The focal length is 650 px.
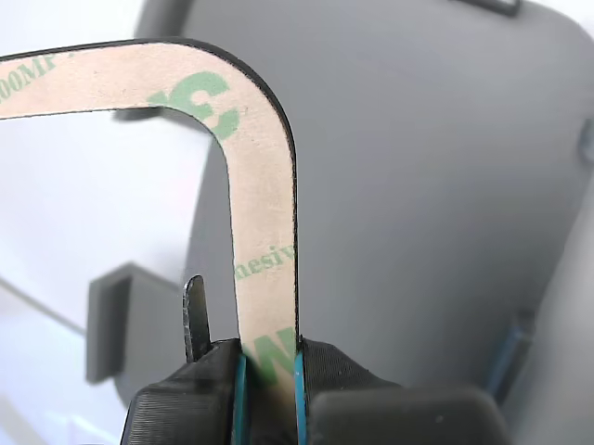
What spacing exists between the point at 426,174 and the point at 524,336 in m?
0.069

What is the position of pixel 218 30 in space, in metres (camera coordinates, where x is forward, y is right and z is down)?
(0.243, -0.036, -0.083)

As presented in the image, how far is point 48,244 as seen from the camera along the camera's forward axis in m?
0.371

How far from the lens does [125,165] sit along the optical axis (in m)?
0.329

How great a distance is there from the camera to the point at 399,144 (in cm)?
22.9

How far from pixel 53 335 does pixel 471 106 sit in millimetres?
312

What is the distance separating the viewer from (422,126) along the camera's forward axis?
0.733ft

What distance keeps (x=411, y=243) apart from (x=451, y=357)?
0.049m

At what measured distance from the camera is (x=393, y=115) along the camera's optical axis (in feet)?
0.743

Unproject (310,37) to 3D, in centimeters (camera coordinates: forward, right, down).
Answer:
(23.0, 0.1, -7.5)

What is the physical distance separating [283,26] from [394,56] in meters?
0.045

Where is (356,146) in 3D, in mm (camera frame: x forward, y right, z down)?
(235, 18, -33)

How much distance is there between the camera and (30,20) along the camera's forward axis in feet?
1.117

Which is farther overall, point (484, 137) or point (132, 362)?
point (132, 362)

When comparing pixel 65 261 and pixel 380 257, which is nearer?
pixel 380 257

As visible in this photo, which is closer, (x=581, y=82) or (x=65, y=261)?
(x=581, y=82)

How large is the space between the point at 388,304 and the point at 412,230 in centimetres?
3.2

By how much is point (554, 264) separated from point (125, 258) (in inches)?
9.06

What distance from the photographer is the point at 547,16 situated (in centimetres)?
19.0

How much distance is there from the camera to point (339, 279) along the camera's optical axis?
0.253 meters

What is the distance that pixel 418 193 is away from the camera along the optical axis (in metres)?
0.231
